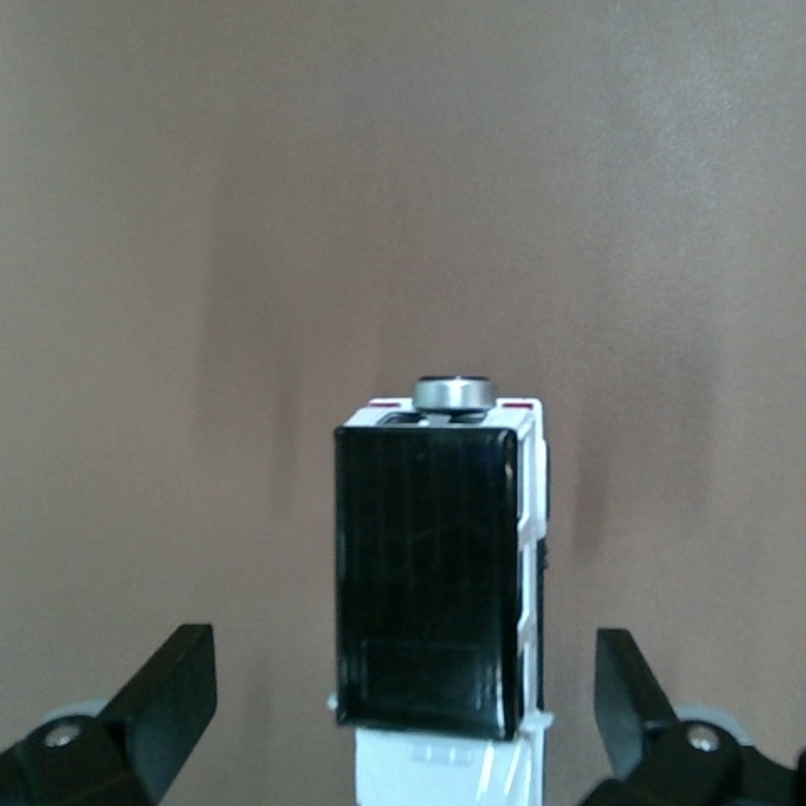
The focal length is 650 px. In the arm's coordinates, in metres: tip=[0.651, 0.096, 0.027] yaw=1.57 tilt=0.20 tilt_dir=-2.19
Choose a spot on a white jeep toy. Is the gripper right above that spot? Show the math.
White jeep toy: at (447, 590)
Spot straight below the gripper: (411, 642)
Error right in the image ≈ 0.015 m
Error up in the image ≈ 0.022 m
Image right, in the arm's axes = (cos(yaw), sin(yaw)) = (cos(1.57), sin(1.57)) = (0.001, 1.000)
Image up, in the arm's axes = (-sin(yaw), cos(yaw)) = (-1.000, 0.001)
Move = error right × image right + error up × image up = 0.015 × (0.001, 1.000) + 0.022 × (-1.000, 0.001) = (-0.022, 0.015) m
New position = tip + move = (0.651, 0.096) + (-0.022, 0.015) = (0.629, 0.111) m
Length of the move = √((-0.022)² + 0.015²) = 0.027 m
Lined up (within 0.02 m)? 0.027 ≥ 0.02, so no
